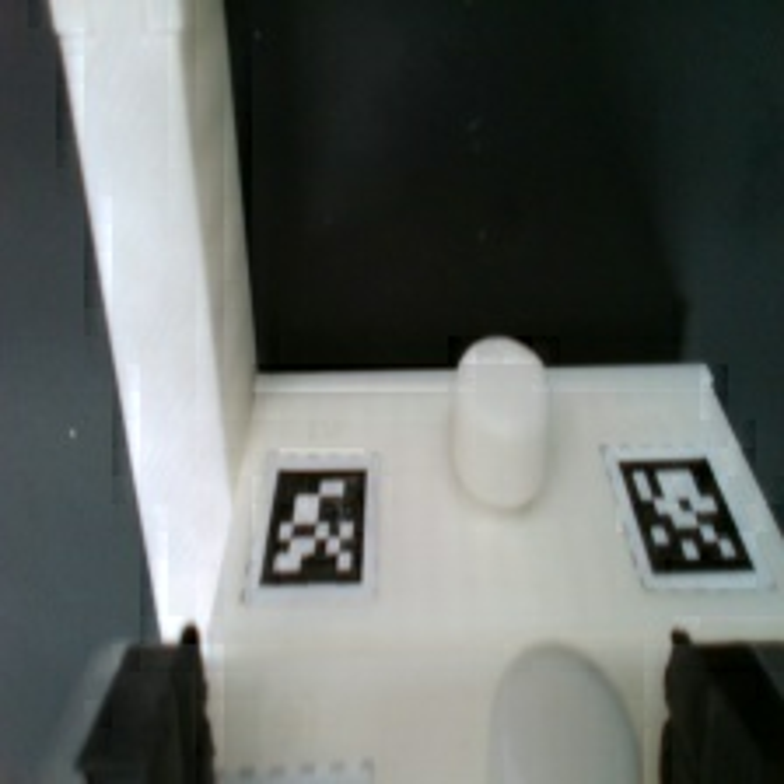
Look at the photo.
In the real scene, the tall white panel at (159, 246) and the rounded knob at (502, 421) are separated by 6.8 centimetres, point to point.
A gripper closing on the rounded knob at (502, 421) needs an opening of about 2.0 centimetres.
